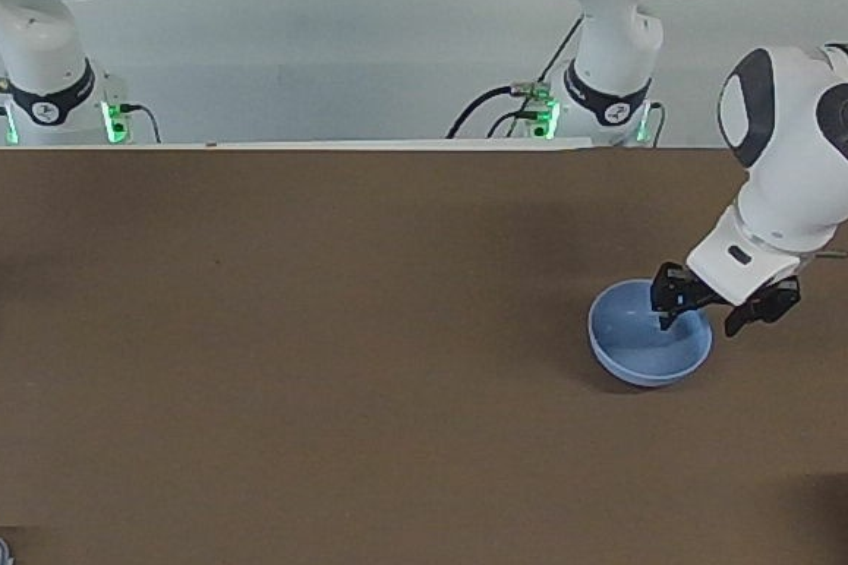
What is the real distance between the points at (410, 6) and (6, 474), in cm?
126.0
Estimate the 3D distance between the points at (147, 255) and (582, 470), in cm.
58.4
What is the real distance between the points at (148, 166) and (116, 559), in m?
0.556
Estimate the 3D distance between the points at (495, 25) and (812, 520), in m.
1.227
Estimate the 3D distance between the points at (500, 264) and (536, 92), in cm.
42.9
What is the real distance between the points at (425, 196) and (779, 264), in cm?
49.9
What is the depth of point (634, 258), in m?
1.139
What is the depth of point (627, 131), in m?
1.353
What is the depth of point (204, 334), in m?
1.066
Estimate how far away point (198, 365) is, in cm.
104.1
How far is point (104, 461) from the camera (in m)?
0.965
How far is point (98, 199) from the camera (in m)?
1.186
